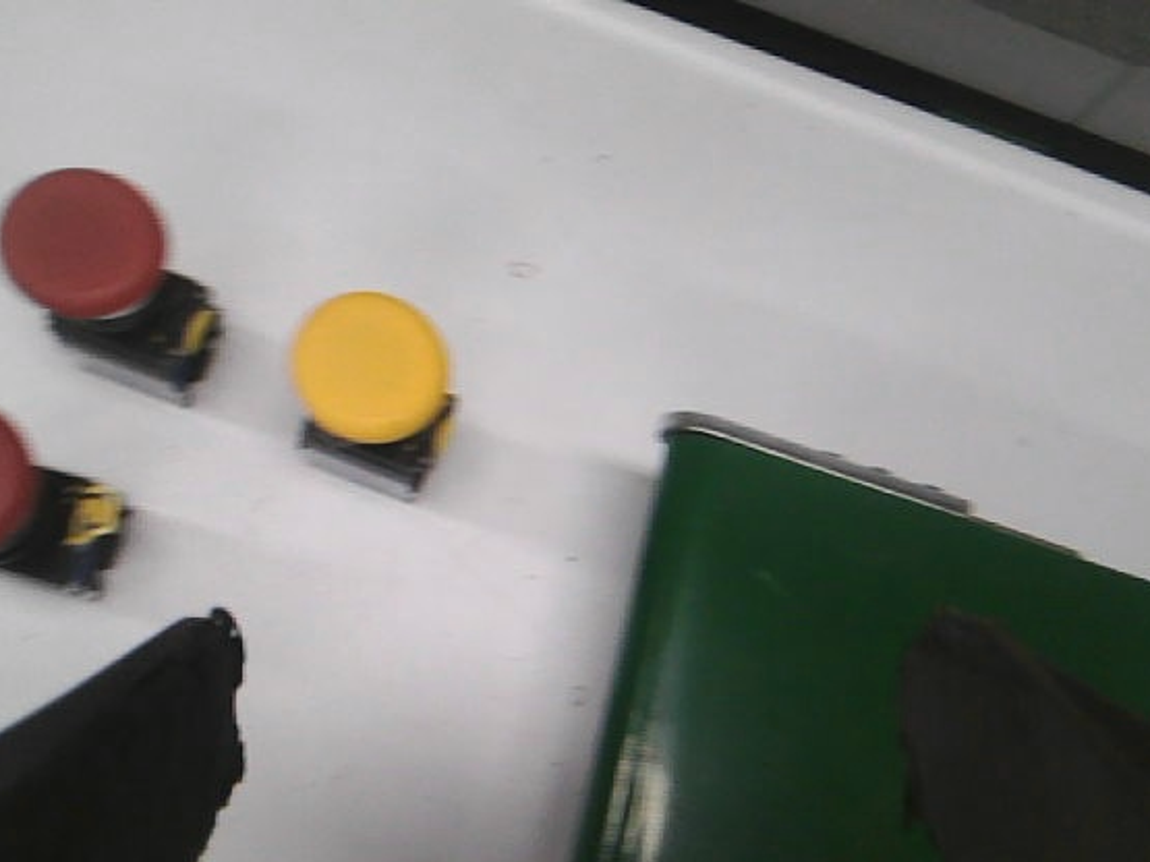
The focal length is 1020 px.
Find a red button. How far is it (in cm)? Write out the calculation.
Position in the image: (79, 233)
Opposite edges: (81, 168), (81, 318)
Size in pixels = 318 - 168 = 150 px
Physical size ≈ 3.7 cm
Distance = focal length · physical size / size in pixels = 1020 · 3.7 / 150 = 25.2 cm
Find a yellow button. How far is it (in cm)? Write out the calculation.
Position in the image: (369, 357)
Opposite edges: (293, 367), (448, 367)
Size in pixels = 448 - 293 = 155 px
Physical size ≈ 3.7 cm
Distance = focal length · physical size / size in pixels = 1020 · 3.7 / 155 = 24.3 cm
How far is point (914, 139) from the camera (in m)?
0.385
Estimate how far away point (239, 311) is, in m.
0.321
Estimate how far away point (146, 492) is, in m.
0.302
